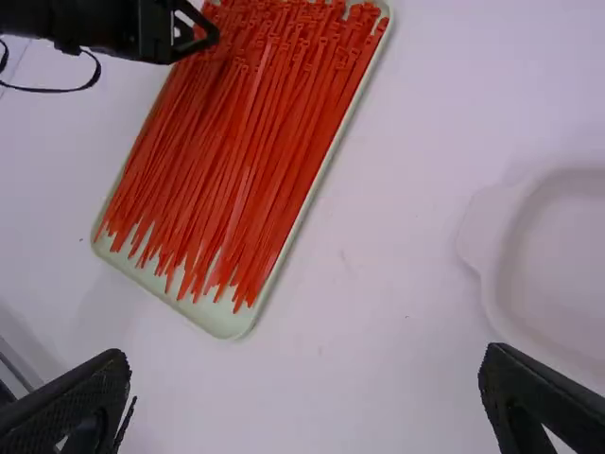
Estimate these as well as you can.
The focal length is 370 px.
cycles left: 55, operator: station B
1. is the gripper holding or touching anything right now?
No, there's nothing between its fingers.
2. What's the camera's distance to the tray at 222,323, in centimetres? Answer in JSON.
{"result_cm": 36.2}
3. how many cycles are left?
55 cycles
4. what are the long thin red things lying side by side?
zip ties
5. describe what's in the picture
A wrist camera view of a white table with a pale tray full of red zip ties at upper left, a white container at the right edge, and dark gripper parts at the bottom corners.
